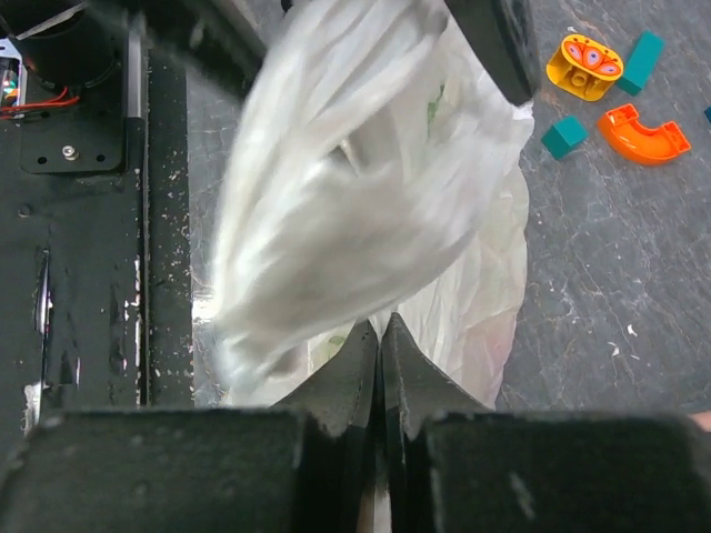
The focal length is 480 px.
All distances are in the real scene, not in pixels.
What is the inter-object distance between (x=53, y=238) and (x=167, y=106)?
141 mm

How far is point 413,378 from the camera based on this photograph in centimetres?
9.2

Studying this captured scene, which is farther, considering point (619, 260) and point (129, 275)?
point (619, 260)

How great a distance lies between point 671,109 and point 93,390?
22.42 inches

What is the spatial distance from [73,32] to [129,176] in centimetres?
10.2

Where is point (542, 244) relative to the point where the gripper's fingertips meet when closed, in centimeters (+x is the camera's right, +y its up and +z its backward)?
(15.3, 3.6, -25.3)

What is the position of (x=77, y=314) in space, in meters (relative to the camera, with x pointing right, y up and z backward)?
(-0.194, -0.034, -0.346)

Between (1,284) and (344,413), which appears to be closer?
(344,413)

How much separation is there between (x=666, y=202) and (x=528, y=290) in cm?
17.3

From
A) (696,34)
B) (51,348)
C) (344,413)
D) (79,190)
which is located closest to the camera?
(344,413)

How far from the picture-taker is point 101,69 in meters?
0.384

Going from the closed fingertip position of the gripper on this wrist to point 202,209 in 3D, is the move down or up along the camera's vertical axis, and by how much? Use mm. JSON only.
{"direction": "up", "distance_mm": 63}

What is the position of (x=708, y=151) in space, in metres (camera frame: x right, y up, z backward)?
(0.353, 0.115, -0.454)

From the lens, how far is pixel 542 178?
42.4 cm

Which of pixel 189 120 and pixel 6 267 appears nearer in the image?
pixel 6 267

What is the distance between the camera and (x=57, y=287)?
0.350 m

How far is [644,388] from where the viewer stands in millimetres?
374

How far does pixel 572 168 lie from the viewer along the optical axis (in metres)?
0.431

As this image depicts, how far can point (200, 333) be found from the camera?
35.2cm

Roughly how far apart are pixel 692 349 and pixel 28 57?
1.859 feet

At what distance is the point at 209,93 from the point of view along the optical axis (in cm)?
41.8

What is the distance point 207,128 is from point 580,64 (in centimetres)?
33.8

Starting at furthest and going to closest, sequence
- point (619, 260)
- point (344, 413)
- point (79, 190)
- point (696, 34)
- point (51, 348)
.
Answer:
point (696, 34) > point (619, 260) > point (79, 190) > point (51, 348) > point (344, 413)

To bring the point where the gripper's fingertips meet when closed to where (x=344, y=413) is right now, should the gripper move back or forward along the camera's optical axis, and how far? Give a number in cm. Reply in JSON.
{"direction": "back", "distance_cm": 7.5}

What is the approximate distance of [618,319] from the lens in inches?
15.35

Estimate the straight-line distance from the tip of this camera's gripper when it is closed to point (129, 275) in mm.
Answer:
270

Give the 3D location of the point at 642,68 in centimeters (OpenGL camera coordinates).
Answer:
(28.8, 19.9, -46.0)
